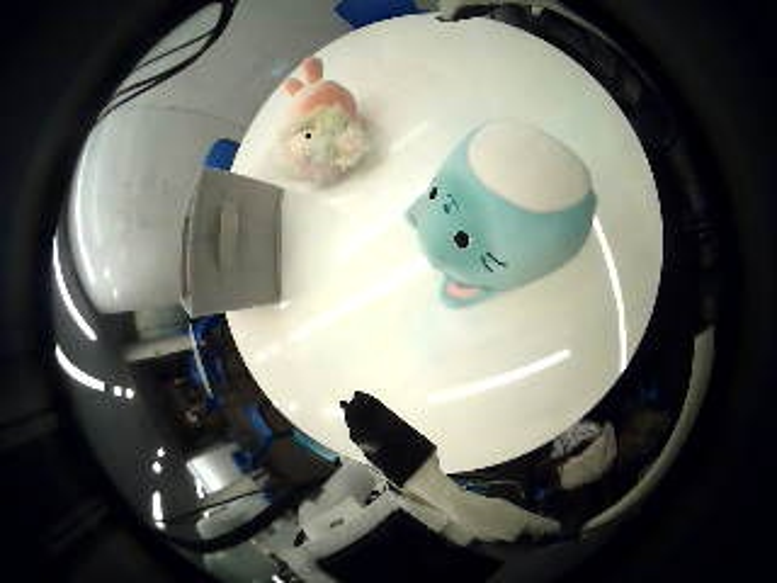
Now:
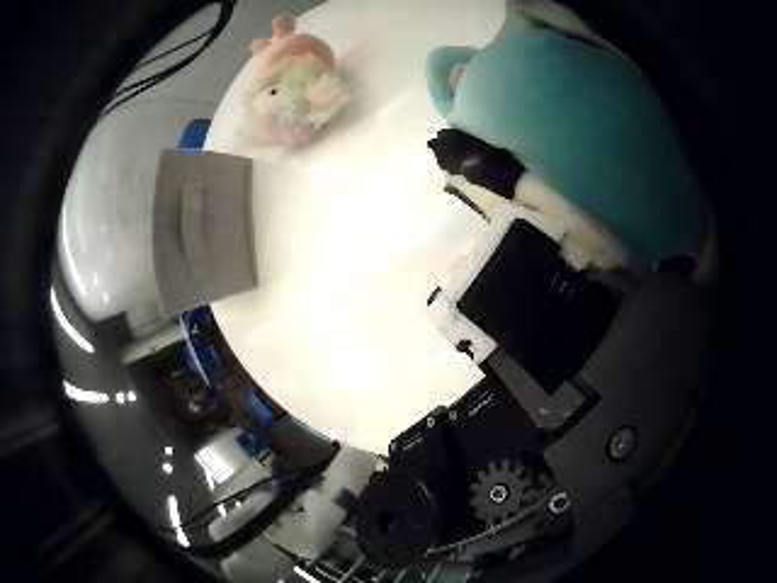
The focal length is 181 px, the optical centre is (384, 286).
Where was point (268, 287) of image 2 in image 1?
[289, 305]
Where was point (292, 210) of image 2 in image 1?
[318, 238]
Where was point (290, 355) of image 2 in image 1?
[304, 368]
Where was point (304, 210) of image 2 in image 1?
[329, 239]
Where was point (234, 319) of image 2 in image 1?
[251, 333]
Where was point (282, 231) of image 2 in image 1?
[308, 256]
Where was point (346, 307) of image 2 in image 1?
[360, 323]
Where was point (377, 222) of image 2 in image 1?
[390, 252]
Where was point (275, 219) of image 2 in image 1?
[302, 245]
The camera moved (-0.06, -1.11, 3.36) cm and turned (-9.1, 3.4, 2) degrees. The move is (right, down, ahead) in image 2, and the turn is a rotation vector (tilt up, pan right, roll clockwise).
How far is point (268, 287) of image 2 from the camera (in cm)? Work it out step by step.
Match in image 1: (289, 305)
Lens distortion: too large to triangulate
Estimated depth ≈ 25.4 cm
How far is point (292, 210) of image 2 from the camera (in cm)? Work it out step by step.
Match in image 1: (318, 238)
Lens distortion: too large to triangulate
Estimated depth ≈ 19.7 cm
